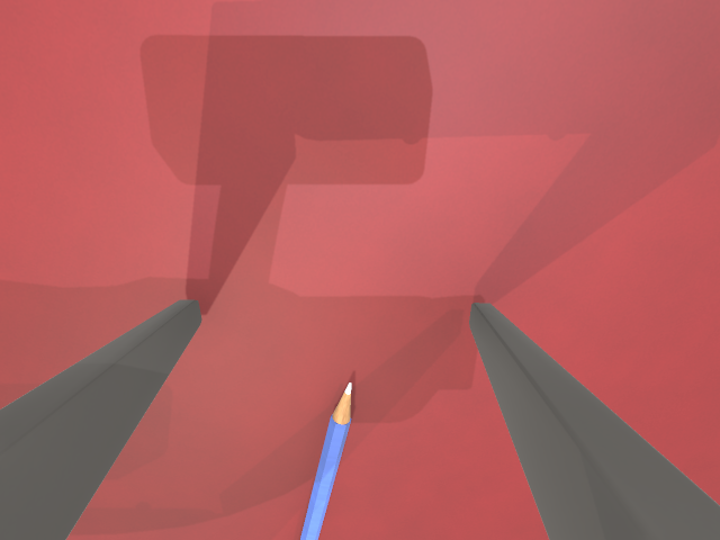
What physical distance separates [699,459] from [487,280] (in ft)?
0.421

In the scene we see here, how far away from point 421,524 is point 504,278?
0.122m

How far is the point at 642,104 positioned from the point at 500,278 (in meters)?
0.059

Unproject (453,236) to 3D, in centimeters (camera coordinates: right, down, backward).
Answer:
(2.8, -1.0, -11.2)

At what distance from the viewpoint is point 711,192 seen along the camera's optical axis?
0.356 ft

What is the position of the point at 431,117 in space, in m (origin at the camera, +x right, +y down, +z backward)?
(0.019, -0.040, -0.099)

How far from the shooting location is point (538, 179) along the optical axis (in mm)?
106

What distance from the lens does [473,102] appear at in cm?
9.7

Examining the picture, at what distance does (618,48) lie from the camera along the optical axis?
0.306ft

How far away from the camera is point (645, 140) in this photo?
0.102 meters

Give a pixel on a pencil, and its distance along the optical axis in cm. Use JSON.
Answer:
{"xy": [327, 467], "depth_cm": 14.0}

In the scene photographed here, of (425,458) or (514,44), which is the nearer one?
(514,44)

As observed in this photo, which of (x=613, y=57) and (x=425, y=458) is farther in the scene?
(x=425, y=458)

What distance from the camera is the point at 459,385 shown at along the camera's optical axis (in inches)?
5.30

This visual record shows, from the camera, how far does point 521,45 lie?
0.303ft

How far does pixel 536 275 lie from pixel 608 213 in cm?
2.7

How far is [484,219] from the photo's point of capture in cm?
11.0

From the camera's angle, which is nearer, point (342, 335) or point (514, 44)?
point (514, 44)
